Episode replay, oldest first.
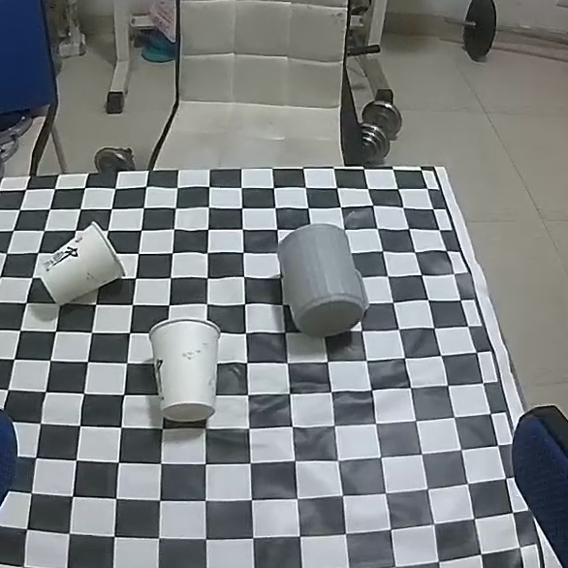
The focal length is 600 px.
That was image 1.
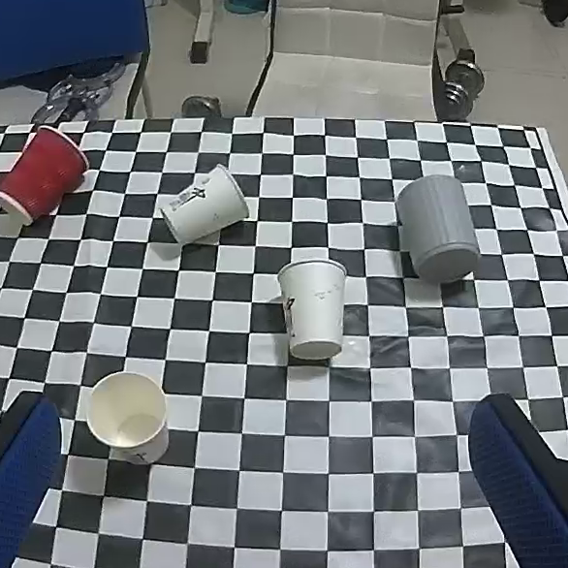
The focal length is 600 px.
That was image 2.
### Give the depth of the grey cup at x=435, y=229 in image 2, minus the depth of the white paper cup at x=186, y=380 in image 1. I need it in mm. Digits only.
84

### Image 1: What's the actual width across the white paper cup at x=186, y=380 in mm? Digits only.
62

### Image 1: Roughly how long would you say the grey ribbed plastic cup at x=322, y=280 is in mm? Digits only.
125

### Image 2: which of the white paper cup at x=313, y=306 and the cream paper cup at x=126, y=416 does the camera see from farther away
white paper cup

